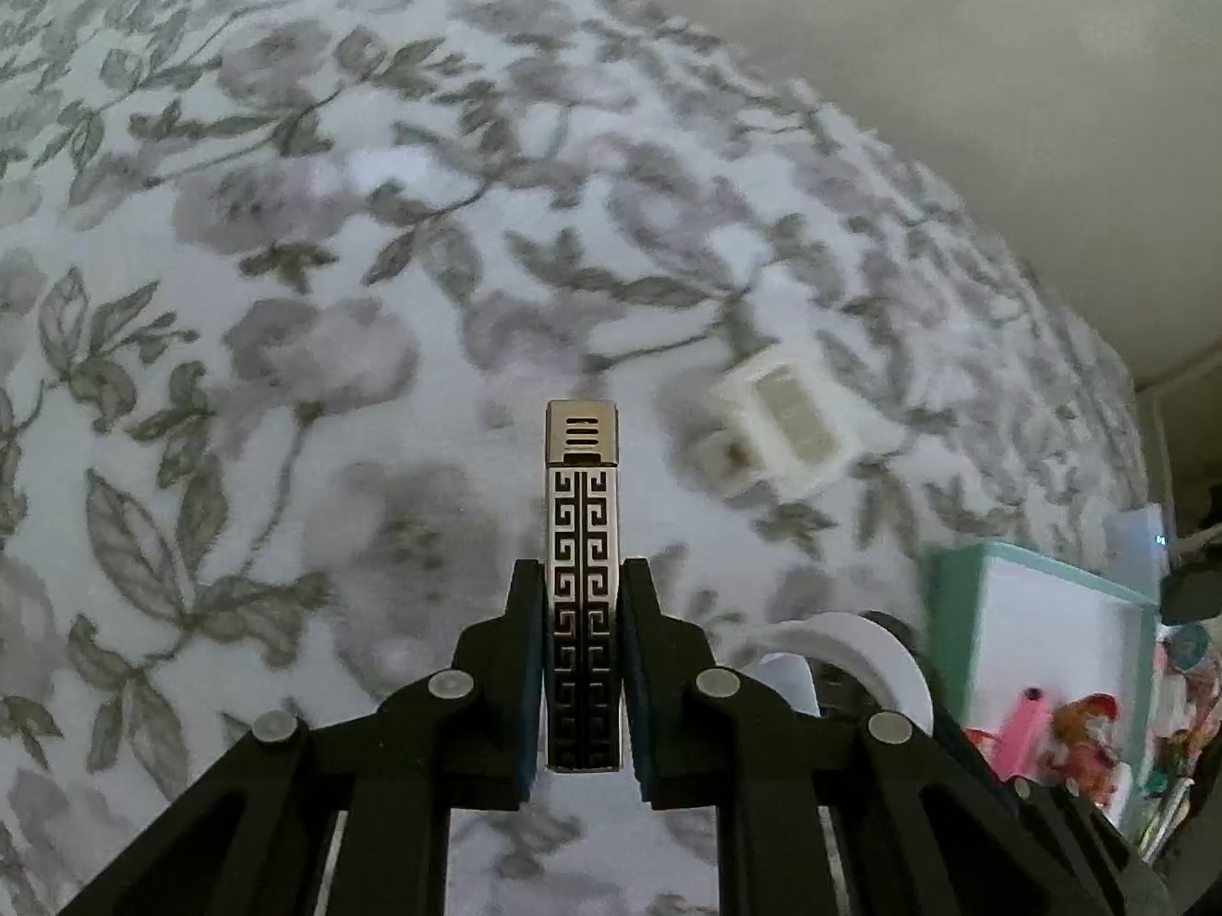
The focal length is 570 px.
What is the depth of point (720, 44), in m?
0.305
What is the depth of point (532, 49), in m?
0.252
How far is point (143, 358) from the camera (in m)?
0.152
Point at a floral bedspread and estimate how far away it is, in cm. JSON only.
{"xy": [226, 314], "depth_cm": 16.6}
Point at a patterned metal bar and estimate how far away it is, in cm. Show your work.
Location: (582, 582)
Opposite edges: (547, 586), (618, 586)
Size in the image = 618 - 547 = 71 px
Real size ≈ 1.4 cm
Depth = focal length × real size / size in the image = 570 × 1.4 / 71 = 11.2 cm
